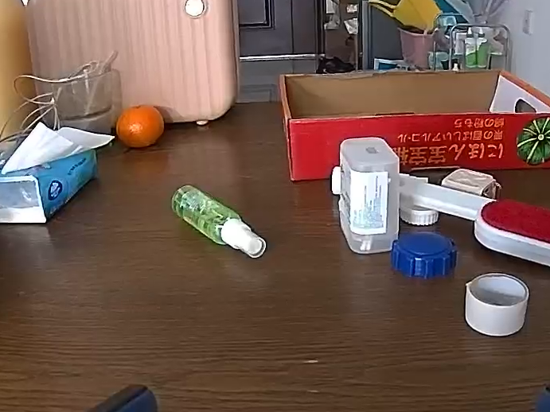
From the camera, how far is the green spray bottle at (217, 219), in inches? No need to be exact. 20 inches
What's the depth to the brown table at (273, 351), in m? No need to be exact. 0.40 metres
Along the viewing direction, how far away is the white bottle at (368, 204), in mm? 492 millimetres
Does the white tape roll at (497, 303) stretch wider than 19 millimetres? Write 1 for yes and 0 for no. 1
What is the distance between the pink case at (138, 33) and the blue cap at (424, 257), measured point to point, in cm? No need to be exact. 54 centimetres
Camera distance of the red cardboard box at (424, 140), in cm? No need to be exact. 65 centimetres
